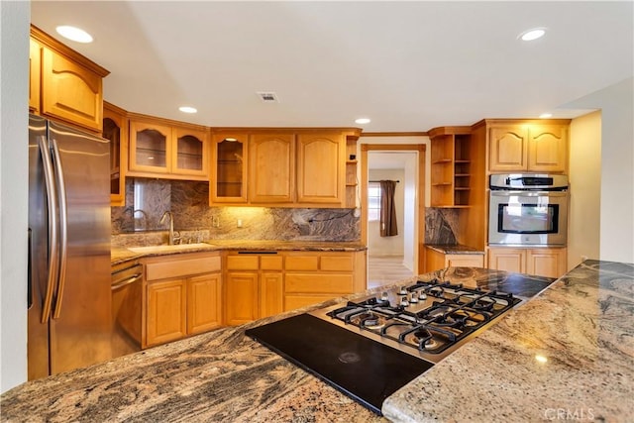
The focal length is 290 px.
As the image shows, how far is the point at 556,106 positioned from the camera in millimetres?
2771

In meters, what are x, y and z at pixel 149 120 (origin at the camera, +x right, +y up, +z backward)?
(-1.79, 0.97, -3.15)

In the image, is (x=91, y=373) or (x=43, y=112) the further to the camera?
(x=43, y=112)

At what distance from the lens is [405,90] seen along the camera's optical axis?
2.40 metres

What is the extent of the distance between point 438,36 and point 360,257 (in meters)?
2.29

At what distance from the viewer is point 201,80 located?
2221 mm

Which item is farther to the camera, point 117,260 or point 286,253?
point 286,253

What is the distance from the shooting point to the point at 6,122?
792 millimetres

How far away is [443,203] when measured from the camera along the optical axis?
3783 mm

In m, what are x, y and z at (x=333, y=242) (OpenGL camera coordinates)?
(0.21, -0.40, -3.88)

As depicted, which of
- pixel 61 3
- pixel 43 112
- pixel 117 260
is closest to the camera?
pixel 61 3

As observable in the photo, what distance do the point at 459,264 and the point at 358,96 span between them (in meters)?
2.10

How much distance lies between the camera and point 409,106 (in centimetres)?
280

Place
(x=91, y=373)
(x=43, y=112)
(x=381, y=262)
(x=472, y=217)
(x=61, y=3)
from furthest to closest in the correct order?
1. (x=381, y=262)
2. (x=472, y=217)
3. (x=43, y=112)
4. (x=61, y=3)
5. (x=91, y=373)

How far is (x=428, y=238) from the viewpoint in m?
3.93

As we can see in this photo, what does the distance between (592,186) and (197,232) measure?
438 centimetres

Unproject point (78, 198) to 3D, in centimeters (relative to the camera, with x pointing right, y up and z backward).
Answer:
(-126, 7, -155)

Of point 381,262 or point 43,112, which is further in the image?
point 381,262

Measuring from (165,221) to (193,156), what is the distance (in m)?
0.87

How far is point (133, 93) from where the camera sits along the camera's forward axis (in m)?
2.48

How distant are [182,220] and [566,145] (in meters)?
4.54

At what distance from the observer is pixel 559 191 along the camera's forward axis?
3219mm

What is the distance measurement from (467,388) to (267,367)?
19.1 inches
